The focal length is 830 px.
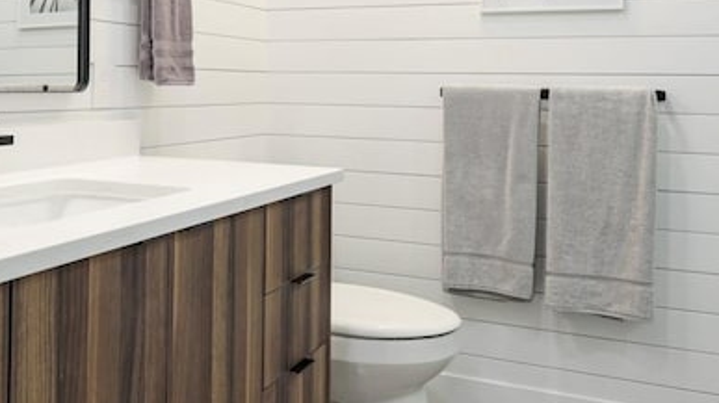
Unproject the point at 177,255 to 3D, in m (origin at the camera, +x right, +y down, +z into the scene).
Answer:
(-0.28, 0.08, 1.25)

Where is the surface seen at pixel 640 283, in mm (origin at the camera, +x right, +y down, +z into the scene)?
(808, 239, 2464)

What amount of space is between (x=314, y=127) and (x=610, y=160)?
1001 mm

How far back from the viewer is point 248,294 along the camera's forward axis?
1476mm

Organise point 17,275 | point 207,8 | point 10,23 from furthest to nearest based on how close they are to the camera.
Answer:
point 207,8
point 10,23
point 17,275

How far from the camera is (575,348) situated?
266 centimetres

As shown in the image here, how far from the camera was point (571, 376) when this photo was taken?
2.68 m

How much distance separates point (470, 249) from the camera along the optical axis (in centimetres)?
267

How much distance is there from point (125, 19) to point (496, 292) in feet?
4.55

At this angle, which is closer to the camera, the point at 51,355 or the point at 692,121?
the point at 51,355

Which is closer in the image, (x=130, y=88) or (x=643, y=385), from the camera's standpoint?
(x=130, y=88)

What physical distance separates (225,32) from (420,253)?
0.97 meters

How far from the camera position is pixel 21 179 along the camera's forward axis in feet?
5.49

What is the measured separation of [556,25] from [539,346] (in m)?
1.01

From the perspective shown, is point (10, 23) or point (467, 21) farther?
point (467, 21)

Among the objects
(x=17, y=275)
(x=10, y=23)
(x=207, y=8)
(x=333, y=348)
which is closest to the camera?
(x=17, y=275)

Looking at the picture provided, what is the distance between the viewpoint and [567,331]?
267 cm

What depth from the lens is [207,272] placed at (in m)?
1.33

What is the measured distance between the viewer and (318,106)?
2.92 m

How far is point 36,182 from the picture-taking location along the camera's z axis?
163 centimetres

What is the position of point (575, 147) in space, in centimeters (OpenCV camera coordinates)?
(63, -16, 252)

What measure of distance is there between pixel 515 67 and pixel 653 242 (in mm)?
677

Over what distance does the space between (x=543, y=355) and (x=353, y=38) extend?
123cm
